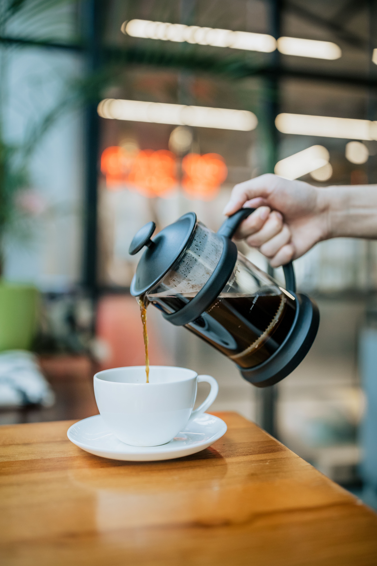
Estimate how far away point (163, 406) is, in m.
0.491
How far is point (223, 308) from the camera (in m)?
0.577
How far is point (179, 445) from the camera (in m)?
0.512
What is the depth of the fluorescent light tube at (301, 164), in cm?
283.6
